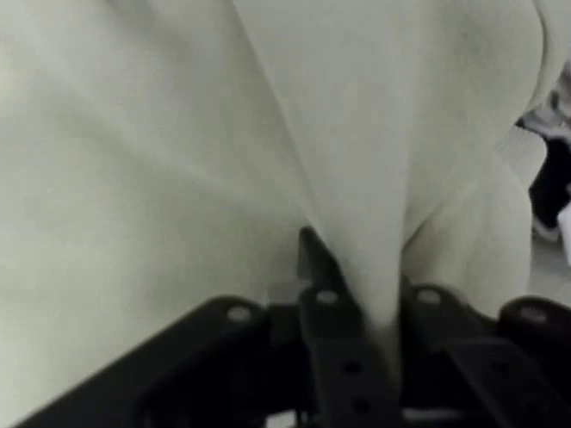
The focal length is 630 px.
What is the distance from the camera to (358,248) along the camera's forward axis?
14.1 centimetres

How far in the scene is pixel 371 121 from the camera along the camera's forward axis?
0.478 ft

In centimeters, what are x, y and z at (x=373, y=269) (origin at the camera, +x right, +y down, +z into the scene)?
(1.9, 1.2, 14.2)

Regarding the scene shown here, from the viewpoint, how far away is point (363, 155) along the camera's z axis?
0.475ft

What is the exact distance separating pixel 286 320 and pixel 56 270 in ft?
0.28

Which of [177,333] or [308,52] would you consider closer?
[177,333]

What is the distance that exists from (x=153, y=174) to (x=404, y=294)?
0.264ft

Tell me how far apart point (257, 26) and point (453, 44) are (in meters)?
0.05

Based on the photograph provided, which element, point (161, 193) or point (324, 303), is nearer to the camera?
point (324, 303)

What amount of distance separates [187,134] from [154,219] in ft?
0.09

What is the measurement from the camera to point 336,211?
0.476 ft

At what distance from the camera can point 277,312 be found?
13.1 centimetres

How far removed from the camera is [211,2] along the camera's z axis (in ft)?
0.55

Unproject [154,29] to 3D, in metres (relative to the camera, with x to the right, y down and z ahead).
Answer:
(-0.036, -0.051, 0.170)

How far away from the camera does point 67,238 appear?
18.1cm

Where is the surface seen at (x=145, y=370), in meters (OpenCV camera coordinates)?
(-0.023, 0.026, 0.102)

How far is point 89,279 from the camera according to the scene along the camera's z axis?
17.8cm

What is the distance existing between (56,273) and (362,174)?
96 millimetres

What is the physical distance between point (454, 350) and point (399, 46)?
7.4cm

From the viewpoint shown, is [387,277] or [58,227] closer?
[387,277]

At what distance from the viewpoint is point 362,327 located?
11.9cm
